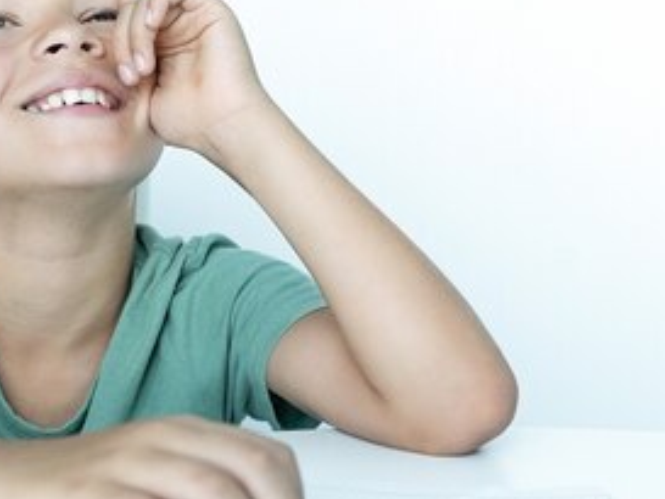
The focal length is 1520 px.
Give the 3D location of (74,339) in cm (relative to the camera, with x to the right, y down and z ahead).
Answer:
(-21, 7, 124)

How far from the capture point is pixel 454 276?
5.59 feet

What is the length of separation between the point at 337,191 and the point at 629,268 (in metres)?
0.69

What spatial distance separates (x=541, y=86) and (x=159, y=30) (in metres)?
0.63

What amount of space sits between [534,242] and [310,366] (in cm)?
64

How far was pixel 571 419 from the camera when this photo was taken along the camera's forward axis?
169 cm

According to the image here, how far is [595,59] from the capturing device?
5.41 feet

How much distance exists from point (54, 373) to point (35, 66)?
0.83 ft

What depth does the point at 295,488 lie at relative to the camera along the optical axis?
1.99 feet

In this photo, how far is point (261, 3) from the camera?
169 cm

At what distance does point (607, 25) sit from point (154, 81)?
2.21ft

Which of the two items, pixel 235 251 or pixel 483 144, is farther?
pixel 483 144

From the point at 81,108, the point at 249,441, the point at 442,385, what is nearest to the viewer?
the point at 249,441

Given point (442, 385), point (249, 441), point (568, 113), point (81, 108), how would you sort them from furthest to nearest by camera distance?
1. point (568, 113)
2. point (81, 108)
3. point (442, 385)
4. point (249, 441)

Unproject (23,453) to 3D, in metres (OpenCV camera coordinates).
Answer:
(-0.13, 0.09, 0.64)

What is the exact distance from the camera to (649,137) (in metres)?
1.65

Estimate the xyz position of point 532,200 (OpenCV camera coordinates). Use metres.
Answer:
(0.22, -0.05, 1.67)

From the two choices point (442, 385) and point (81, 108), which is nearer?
point (442, 385)

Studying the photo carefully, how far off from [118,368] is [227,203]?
534 millimetres

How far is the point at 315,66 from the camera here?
1.68 metres

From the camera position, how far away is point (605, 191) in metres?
1.66

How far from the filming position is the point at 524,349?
170cm

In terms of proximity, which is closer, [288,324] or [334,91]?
[288,324]
